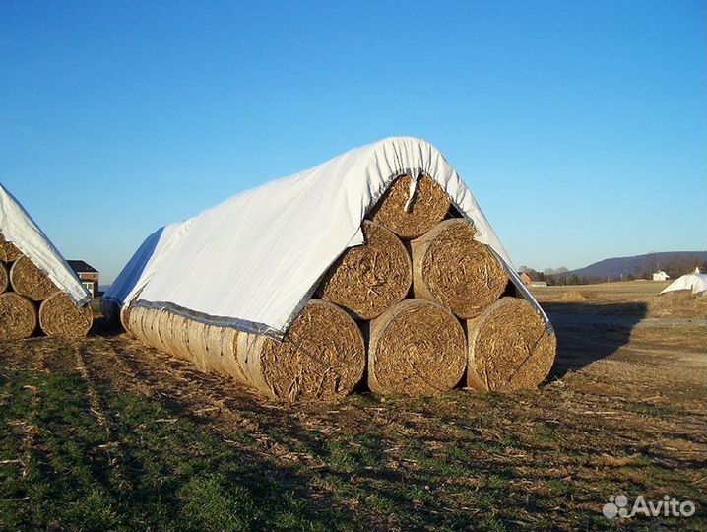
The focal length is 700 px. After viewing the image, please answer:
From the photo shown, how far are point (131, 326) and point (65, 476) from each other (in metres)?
12.1

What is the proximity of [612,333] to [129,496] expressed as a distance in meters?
15.6

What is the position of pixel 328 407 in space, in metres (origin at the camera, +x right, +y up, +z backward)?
(-0.29, -1.62, -8.09)

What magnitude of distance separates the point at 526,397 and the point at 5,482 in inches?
232

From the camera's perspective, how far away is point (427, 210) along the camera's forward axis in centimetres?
922

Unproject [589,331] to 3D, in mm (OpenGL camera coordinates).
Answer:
(6279, -1743, -18750)

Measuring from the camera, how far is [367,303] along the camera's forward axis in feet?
28.6

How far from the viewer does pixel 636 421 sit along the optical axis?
728 cm

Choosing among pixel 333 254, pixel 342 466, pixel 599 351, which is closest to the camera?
pixel 342 466

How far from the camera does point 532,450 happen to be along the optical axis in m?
6.02

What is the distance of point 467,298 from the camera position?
29.9 ft

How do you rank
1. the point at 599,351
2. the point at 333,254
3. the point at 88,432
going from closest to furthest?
the point at 88,432
the point at 333,254
the point at 599,351

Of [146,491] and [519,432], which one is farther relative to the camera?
[519,432]

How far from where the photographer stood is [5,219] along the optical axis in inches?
642

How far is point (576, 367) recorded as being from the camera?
11.1 metres

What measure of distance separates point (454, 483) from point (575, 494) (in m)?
0.84

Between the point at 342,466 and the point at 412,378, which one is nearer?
the point at 342,466

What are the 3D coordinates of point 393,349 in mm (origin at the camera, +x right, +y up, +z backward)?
(492, -1026, -8688)

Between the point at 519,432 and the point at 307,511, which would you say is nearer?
the point at 307,511

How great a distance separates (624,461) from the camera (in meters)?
5.69

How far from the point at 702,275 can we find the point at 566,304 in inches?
236

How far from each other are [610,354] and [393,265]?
21.6 feet

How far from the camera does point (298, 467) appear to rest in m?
5.57
